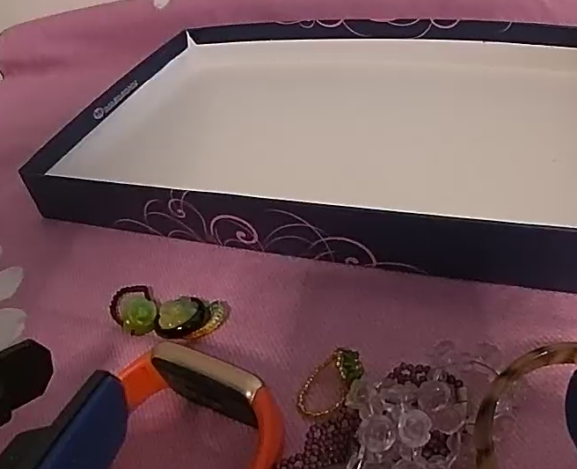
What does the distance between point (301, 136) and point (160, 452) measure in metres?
0.184

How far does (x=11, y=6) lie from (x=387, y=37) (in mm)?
502

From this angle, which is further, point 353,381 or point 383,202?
point 383,202

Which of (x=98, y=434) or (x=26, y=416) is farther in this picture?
(x=26, y=416)

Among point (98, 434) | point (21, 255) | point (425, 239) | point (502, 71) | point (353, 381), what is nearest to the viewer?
point (98, 434)

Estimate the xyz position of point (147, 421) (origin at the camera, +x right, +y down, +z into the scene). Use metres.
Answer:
(-0.051, 0.065, 0.178)

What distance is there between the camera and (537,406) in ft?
0.488

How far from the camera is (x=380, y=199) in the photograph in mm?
240

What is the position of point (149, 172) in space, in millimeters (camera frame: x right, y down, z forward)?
(-79, -34, 298)

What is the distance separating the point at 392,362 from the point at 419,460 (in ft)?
0.139

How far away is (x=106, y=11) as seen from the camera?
1.627ft

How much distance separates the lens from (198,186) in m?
0.278

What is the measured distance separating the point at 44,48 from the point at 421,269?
0.523m

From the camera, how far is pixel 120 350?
0.205 metres

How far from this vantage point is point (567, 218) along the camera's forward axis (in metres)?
0.206

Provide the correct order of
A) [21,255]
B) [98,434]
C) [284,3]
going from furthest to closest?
[284,3] → [21,255] → [98,434]

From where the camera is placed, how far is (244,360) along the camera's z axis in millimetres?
191

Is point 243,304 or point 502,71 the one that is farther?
point 502,71

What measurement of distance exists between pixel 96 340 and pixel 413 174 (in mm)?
161

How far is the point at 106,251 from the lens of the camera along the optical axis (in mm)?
255

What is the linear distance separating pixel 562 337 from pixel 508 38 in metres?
0.209

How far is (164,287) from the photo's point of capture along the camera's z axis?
227mm

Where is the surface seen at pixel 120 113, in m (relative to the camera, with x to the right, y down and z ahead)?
(-0.112, -0.079, 0.339)
